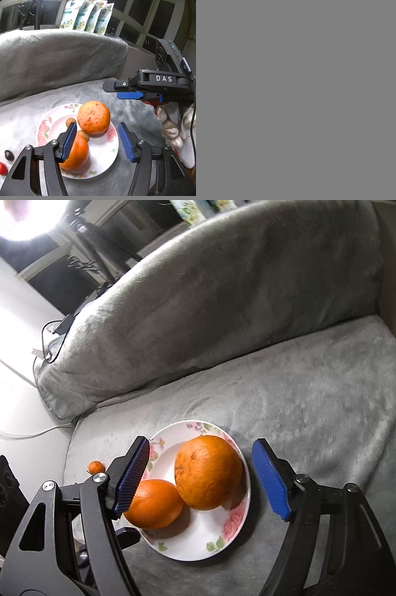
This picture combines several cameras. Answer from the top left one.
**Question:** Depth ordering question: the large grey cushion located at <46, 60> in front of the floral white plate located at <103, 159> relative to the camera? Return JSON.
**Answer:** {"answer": false}

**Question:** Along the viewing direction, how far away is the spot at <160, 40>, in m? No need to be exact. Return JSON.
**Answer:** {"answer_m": 0.11}

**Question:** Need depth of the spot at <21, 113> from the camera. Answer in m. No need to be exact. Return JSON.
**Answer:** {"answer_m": 0.19}

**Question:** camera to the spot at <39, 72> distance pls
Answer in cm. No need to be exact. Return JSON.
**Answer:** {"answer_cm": 22}

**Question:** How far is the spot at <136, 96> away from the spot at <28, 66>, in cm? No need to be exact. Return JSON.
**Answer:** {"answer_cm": 27}

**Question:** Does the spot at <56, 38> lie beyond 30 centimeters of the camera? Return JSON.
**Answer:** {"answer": false}

